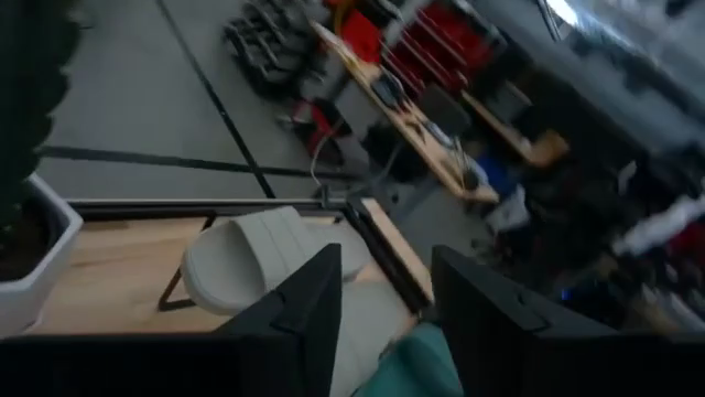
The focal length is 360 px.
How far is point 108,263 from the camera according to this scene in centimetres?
46.1

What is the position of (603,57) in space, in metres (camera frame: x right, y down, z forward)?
(2.767, -1.599, 3.934)

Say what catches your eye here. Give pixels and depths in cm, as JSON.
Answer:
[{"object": "grey slide", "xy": [259, 259], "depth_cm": 34.2}]

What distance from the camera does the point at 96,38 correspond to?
7.689ft

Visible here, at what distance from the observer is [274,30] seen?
10.391ft

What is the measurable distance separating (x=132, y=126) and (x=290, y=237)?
207.1cm

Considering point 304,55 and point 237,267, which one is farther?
point 304,55

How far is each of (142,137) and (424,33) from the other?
3.923 meters

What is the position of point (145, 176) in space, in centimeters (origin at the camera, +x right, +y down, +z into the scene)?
(-107.4, -12.5, 181.9)

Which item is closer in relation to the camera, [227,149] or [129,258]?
[129,258]

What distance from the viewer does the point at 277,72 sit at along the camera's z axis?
3230mm

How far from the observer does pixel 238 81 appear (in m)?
3.233

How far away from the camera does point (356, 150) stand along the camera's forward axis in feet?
11.328

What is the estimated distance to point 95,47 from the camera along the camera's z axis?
2.273 meters

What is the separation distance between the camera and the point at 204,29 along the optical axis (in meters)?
3.532

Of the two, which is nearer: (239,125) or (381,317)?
(381,317)

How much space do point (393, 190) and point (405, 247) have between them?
2137mm

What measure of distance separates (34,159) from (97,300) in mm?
267
